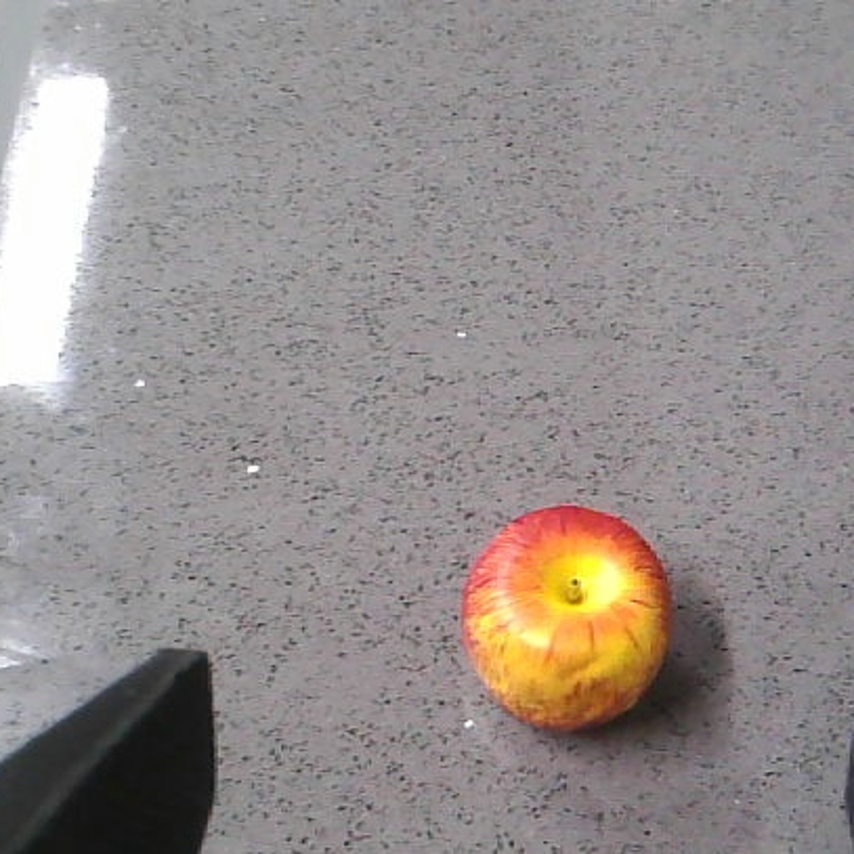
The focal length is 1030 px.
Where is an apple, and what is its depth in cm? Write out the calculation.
Position in the image: (569, 615)
Edge pixels: (567, 506), (567, 729)
Size in the image = 729 - 506 = 223 px
True size: about 7.5 cm
Distance = focal length * true size / size in the image = 1030 * 7.5 / 223 = 34.6 cm
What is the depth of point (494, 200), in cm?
52.1
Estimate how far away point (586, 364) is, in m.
0.471
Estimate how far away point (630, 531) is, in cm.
36.0
